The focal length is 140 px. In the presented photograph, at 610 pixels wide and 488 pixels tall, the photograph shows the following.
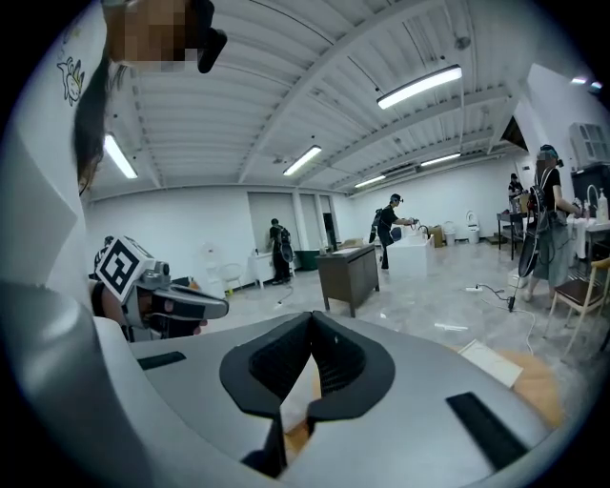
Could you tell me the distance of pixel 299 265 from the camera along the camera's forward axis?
14.899ft

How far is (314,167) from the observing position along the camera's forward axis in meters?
3.81

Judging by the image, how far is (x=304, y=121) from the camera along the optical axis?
1969mm

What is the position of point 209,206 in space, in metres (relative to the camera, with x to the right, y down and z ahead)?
(-2.577, -0.919, 3.072)

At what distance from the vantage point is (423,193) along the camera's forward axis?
4.05m

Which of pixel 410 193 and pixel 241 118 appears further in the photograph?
pixel 410 193

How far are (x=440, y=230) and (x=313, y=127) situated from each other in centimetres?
469.5

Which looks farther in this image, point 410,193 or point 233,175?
point 410,193

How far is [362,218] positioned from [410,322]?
5270mm

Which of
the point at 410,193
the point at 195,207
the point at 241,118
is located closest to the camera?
the point at 241,118

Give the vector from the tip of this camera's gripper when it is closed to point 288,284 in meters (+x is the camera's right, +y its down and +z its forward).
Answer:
(-0.570, 0.929, 3.203)

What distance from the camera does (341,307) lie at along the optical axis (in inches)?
72.36

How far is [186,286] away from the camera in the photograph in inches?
96.76

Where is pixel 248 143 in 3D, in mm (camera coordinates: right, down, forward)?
(-1203, -1866, 2236)

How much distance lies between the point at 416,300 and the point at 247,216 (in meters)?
4.05

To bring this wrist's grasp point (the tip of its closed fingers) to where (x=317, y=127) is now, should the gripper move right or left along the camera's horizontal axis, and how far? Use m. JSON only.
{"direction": "right", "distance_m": 0.099}

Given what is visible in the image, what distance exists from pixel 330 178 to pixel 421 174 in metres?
3.16

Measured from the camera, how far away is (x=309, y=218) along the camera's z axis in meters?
5.10

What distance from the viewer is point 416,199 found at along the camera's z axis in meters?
4.26

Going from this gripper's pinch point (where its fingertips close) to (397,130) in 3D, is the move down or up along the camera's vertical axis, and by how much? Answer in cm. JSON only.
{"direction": "up", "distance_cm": 216.3}

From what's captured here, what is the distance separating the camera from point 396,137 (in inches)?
100.38

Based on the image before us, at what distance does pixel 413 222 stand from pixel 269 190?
12.833 feet

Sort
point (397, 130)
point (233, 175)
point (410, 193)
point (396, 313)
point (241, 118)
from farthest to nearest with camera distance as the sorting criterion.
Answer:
point (410, 193), point (233, 175), point (397, 130), point (241, 118), point (396, 313)

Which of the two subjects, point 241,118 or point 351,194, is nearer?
point 241,118

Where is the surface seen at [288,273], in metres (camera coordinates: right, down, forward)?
(-0.629, 0.774, 3.639)

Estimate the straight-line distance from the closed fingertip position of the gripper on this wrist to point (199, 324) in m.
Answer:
0.16

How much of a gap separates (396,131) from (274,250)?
3.69 m
